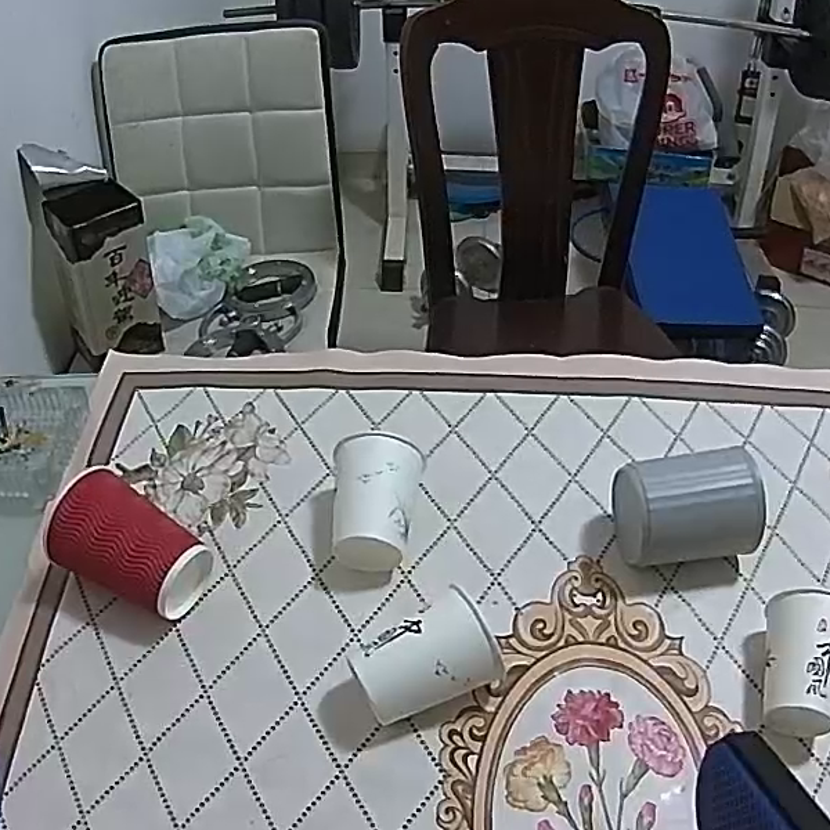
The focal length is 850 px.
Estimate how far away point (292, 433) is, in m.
0.67
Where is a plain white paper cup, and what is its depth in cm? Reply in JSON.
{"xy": [808, 621], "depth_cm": 45.5}
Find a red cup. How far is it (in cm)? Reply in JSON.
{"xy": [109, 533], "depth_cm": 53.7}
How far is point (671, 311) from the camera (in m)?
1.52
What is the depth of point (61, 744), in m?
0.50
